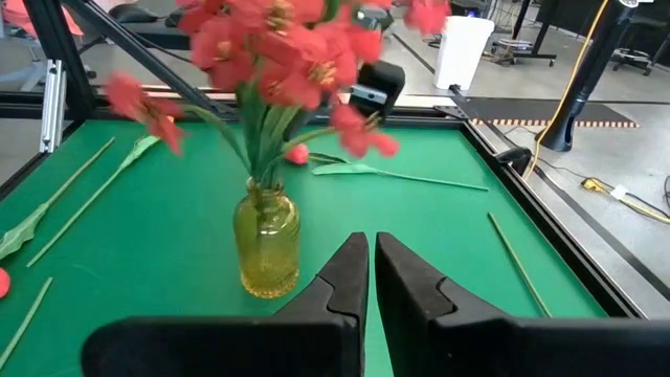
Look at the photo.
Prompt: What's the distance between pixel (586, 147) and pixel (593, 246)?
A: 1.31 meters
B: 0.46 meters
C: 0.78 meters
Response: A

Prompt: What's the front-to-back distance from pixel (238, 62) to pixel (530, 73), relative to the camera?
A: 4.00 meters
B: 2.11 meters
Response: A

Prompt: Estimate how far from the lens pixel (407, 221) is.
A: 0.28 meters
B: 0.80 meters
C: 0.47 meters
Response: C

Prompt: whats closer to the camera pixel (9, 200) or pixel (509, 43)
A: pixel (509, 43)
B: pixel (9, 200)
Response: B

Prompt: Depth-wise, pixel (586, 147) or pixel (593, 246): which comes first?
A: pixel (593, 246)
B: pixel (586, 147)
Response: A

